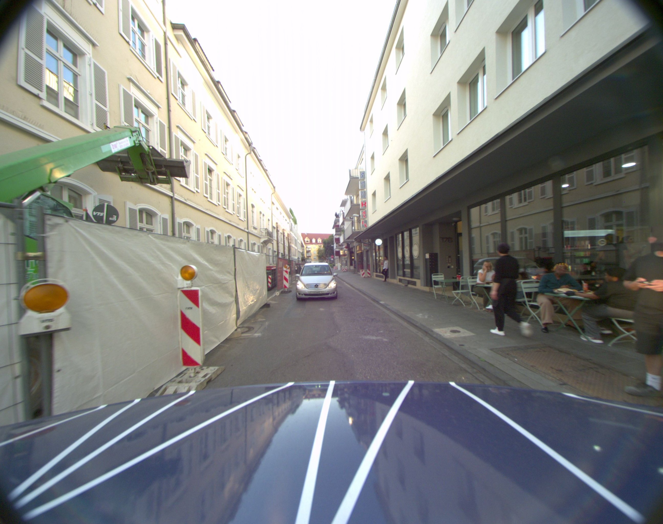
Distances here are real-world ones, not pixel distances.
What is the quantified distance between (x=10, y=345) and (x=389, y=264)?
52.0 ft

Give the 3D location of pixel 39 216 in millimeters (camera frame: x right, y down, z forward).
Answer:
(-4560, -743, 3621)

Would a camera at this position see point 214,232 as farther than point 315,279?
Yes

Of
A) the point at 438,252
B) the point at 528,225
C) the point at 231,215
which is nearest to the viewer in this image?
the point at 528,225

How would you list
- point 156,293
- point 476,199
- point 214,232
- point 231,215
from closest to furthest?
point 156,293 < point 476,199 < point 214,232 < point 231,215

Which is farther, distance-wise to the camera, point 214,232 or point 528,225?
point 214,232

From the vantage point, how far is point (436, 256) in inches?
415

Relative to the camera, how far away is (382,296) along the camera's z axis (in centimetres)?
1081

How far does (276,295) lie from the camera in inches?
471

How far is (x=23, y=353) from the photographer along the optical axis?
1485 mm

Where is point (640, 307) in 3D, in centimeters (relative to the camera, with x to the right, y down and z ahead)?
(294, 41, 223)

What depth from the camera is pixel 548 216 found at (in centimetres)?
826

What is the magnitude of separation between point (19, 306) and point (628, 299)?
16.8 ft

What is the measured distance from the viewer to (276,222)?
3902 cm

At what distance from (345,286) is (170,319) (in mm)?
14568

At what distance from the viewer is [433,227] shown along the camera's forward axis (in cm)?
1081

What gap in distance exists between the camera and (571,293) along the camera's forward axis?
434 cm

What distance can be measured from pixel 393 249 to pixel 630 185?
1260cm

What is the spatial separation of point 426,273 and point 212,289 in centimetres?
936

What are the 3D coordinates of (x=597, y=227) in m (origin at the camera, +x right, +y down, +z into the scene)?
(9.21, -1.28, 8.10)

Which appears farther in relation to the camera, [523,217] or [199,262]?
[523,217]

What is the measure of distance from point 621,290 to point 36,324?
5.10m

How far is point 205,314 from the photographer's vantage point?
3297mm
